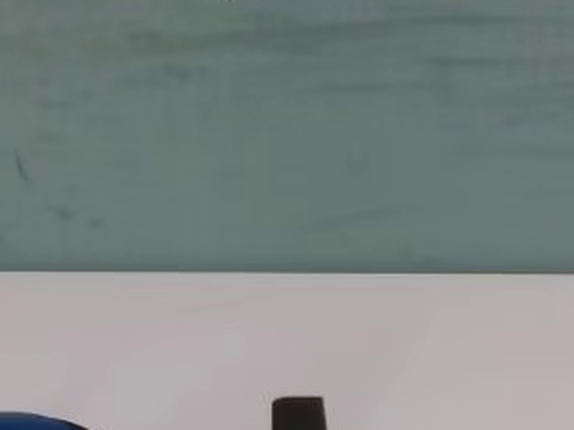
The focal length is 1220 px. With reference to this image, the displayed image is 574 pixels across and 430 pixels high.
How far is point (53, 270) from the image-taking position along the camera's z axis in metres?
0.549

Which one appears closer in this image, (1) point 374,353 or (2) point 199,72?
(1) point 374,353

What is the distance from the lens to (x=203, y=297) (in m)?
0.499

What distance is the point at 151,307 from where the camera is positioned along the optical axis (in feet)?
1.616

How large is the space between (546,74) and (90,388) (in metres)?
0.206

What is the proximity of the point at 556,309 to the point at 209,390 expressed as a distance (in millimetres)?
135

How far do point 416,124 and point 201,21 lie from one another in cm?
9.5

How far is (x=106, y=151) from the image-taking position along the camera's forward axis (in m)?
0.523

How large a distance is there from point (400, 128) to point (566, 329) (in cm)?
10.5

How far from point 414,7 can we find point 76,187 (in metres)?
0.168

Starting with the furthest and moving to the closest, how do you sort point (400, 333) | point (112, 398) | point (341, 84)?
point (341, 84)
point (400, 333)
point (112, 398)

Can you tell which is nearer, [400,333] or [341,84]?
[400,333]

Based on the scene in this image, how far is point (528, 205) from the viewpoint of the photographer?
0.487m

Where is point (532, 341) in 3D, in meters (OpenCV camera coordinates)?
(0.086, 0.044, 0.431)

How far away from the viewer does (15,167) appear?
53.7cm

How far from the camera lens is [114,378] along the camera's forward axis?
1.416ft

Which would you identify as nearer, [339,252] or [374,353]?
[374,353]

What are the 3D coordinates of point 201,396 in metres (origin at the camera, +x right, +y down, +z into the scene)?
(-0.029, 0.061, 0.413)

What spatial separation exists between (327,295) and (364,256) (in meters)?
0.030

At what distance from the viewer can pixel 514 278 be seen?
1.604 feet

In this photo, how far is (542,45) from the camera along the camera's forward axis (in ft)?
1.523

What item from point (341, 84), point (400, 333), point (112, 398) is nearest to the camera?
point (112, 398)

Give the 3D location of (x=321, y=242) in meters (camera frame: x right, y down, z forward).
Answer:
(0.014, 0.011, 0.513)
